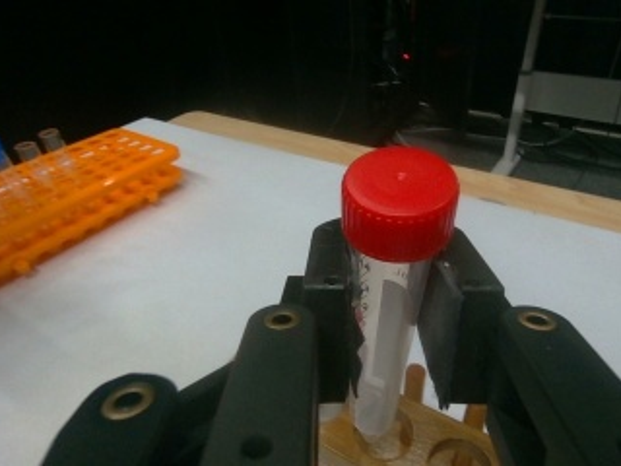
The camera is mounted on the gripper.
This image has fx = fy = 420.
Input: Now determine: the red cap at pixel (x=400, y=202) or the surface at (x=257, y=220), which is farther from the camera?
Output: The surface at (x=257, y=220)
Input: Camera distance of the surface at (x=573, y=47) in cm? Round it.
Output: 156 cm
Input: What's the depth to the tube at pixel (x=389, y=329) in cm? Round it.
Output: 9 cm
Input: The surface at (x=594, y=144) vs the surface at (x=49, y=166): how much deeper into the scene is the first in cm? Round it.
Output: 135 cm
Input: dist the red cap at pixel (x=400, y=202) to the tube at pixel (x=389, y=329) in cm? Round it.
Output: 3 cm
Input: the depth at the surface at (x=117, y=49) in cm? Round it.
Output: 133 cm
Input: Can you see whether the surface at (x=280, y=156) or the surface at (x=210, y=96) is farther from the camera?
Output: The surface at (x=210, y=96)
